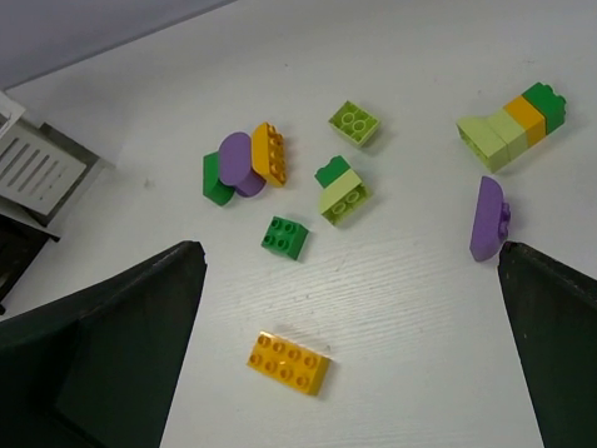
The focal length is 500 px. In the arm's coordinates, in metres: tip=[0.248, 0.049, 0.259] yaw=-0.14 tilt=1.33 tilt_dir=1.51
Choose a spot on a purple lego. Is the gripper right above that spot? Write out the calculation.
Purple lego: pixel (493, 215)
Spot straight below the gripper: (473, 358)
Gap right in the image ~ 0.031 m
Gap up in the image ~ 0.099 m
Image right, in the arm's axes = (cos(yaw), sin(yaw)) = (cos(-0.14), sin(-0.14)) = (0.990, -0.140)
Image up, in the arm's axes = (-sin(yaw), cos(yaw)) = (0.140, 0.990)
Move = gap right * image right + gap up * image up = 0.031 * (0.990, -0.140) + 0.099 * (0.140, 0.990) = (0.045, 0.094) m
Goal = tip + move = (0.248, 0.049) + (0.045, 0.094) = (0.293, 0.143) m
Length of the move = sqrt(0.045**2 + 0.094**2) = 0.104 m
Lined up (within 0.02 m)? 0.104 >= 0.02, so no
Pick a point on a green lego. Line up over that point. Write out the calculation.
Green lego: pixel (284, 238)
Spot straight below the gripper: (473, 358)
Gap right in the image ~ -0.156 m
Gap up in the image ~ 0.110 m
Image right, in the arm's axes = (cos(yaw), sin(yaw)) = (cos(-0.14), sin(-0.14)) = (0.990, -0.140)
Image up, in the arm's axes = (-sin(yaw), cos(yaw)) = (0.140, 0.990)
Move = gap right * image right + gap up * image up = -0.156 * (0.990, -0.140) + 0.110 * (0.140, 0.990) = (-0.139, 0.131) m
Goal = tip + move = (0.248, 0.049) + (-0.139, 0.131) = (0.109, 0.180) m
Length of the move = sqrt((-0.139)**2 + 0.131**2) = 0.191 m
Already lined up (within 0.02 m)? 0.191 >= 0.02, so no
